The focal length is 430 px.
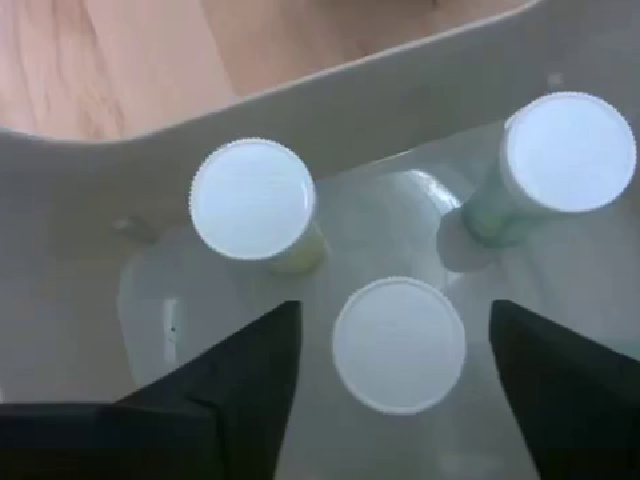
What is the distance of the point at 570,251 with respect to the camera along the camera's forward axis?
0.139m

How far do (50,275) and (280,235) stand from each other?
7.1 centimetres

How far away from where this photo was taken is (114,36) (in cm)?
18.4

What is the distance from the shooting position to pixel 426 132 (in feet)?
0.489

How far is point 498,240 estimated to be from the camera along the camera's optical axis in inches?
5.37

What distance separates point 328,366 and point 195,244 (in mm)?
62

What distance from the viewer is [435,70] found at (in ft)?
0.383

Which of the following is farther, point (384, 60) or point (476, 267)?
point (476, 267)

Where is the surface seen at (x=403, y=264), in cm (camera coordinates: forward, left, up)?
(14.6, -2.9, -0.8)

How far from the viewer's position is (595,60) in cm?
12.3

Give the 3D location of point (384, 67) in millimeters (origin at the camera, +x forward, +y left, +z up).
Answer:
(110, -17, 44)

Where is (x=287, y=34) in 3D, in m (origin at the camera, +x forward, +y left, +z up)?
(0.173, 0.013, 0.081)

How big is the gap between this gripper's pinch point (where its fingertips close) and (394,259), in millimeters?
42

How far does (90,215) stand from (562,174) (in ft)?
0.412

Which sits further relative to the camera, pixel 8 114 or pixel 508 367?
pixel 8 114

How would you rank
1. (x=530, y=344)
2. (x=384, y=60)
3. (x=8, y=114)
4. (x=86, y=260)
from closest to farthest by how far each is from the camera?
1. (x=530, y=344)
2. (x=384, y=60)
3. (x=86, y=260)
4. (x=8, y=114)

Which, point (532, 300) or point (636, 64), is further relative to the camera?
point (532, 300)

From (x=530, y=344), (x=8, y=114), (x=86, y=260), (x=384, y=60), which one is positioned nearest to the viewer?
(x=530, y=344)

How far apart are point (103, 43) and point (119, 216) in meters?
0.089

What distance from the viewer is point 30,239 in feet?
0.378

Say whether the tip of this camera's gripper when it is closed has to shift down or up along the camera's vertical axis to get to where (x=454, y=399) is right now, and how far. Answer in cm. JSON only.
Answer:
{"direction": "down", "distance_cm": 3.3}

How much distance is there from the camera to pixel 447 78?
12.3cm

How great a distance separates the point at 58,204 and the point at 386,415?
0.372ft

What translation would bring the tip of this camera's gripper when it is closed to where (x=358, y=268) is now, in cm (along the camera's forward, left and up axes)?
(4.0, 0.7, 0.9)

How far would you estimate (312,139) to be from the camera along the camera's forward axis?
13.4 cm

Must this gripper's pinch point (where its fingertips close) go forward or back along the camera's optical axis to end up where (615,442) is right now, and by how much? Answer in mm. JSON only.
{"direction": "back", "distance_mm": 49}
